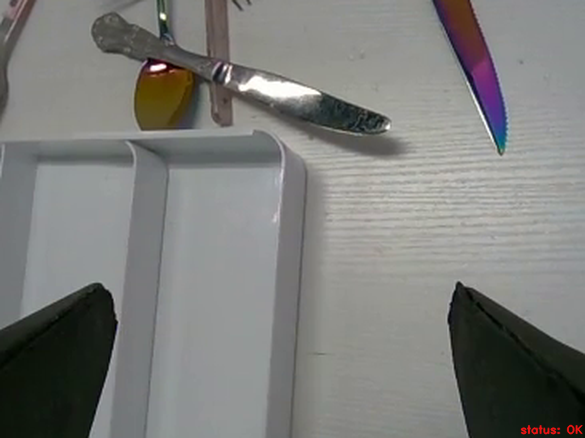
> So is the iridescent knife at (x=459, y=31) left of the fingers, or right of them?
right
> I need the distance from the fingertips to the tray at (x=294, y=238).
0.212 meters
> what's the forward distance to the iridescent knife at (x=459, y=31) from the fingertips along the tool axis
0.234 meters
